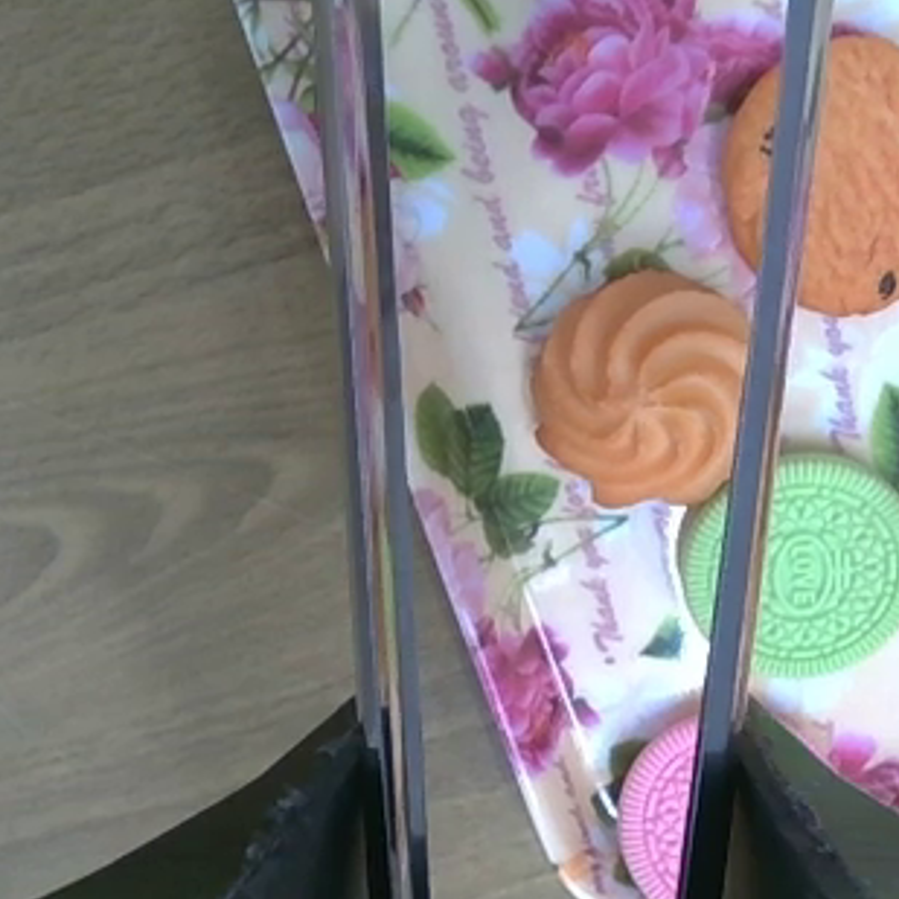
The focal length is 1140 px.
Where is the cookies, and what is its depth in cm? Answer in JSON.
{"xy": [641, 388], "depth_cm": 19.0}
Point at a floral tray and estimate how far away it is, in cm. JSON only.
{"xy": [612, 50], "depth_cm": 18.2}
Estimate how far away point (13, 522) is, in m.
0.216
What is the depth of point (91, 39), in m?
0.185
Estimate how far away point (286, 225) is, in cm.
19.7
